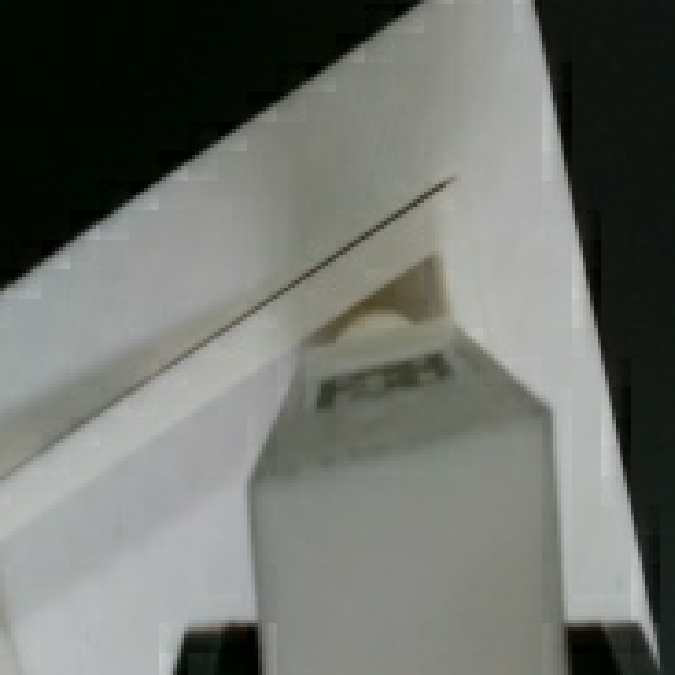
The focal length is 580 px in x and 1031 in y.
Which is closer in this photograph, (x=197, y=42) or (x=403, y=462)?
(x=403, y=462)

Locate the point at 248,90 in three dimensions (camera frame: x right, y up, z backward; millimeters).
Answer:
(-22, 34, -146)

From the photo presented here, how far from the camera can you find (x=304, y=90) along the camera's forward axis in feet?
0.39

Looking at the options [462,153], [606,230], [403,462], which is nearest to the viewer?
[403,462]

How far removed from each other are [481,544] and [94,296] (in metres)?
0.10

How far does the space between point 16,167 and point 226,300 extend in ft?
0.22

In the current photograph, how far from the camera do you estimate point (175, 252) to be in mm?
123

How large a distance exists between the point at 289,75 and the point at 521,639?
106 millimetres

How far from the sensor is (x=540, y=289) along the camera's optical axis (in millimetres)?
118

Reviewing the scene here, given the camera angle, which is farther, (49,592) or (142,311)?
(49,592)

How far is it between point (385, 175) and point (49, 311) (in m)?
0.07

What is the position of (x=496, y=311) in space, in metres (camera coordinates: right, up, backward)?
(0.033, 0.003, -0.119)

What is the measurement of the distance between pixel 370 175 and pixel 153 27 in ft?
0.21

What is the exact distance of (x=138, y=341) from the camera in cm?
12.6

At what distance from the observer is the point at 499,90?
11.6 cm

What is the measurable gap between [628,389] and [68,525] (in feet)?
0.48

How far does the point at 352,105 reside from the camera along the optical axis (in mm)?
119

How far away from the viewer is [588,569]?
0.395ft

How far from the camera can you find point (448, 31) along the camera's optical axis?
0.382 ft

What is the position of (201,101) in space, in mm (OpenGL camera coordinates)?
(-34, 33, -148)

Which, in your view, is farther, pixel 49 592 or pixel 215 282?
pixel 49 592

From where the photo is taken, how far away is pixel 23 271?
0.15 metres

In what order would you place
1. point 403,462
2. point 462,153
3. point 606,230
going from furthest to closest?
point 606,230 > point 462,153 > point 403,462
